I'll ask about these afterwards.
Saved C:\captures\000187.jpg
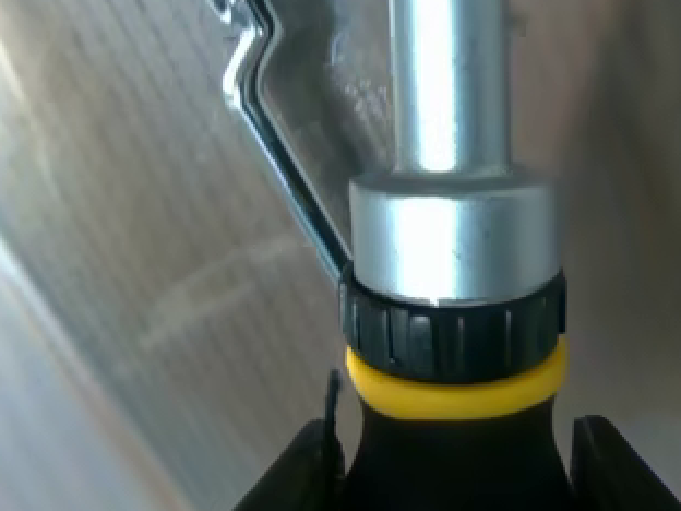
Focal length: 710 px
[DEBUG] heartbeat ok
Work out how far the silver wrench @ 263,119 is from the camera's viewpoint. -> ~14.7 centimetres
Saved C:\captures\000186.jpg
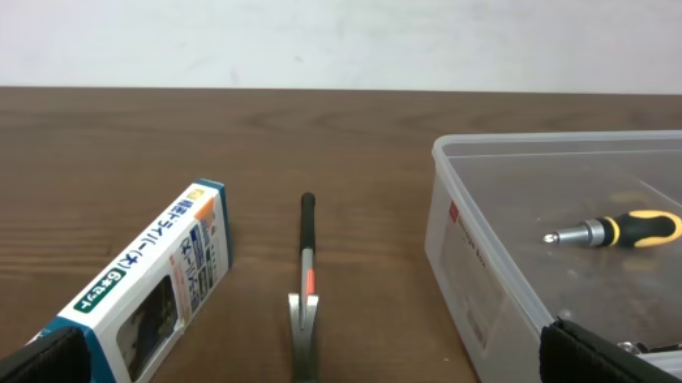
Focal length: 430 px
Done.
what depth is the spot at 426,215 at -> ~39.5 centimetres
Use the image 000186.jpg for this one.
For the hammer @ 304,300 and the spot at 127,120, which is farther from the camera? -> the spot at 127,120
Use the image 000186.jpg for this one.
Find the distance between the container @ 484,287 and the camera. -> ~23.9 centimetres
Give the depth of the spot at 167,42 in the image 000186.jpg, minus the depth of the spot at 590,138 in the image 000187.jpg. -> 40.6 centimetres
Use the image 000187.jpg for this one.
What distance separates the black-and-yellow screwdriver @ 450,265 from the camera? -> ~6.8 centimetres
